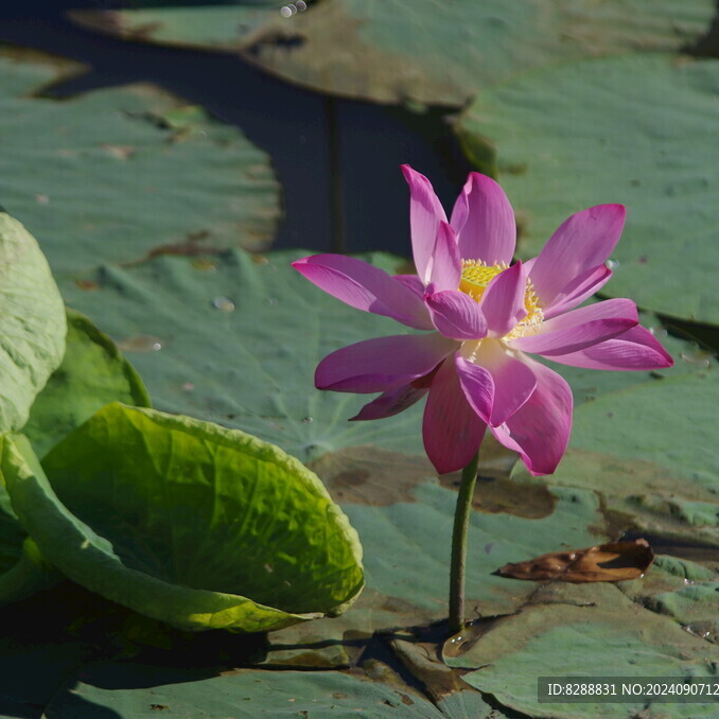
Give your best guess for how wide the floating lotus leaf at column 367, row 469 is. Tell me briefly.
About 34.2 cm, judging by the image.
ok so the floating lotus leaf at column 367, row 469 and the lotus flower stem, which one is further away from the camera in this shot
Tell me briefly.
Farther: the floating lotus leaf
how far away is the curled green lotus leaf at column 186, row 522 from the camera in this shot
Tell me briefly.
Looks like 81.7 cm.
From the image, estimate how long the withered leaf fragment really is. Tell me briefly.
Around 9.1 cm, longest side.
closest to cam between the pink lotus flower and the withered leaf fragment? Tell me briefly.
That's the pink lotus flower.
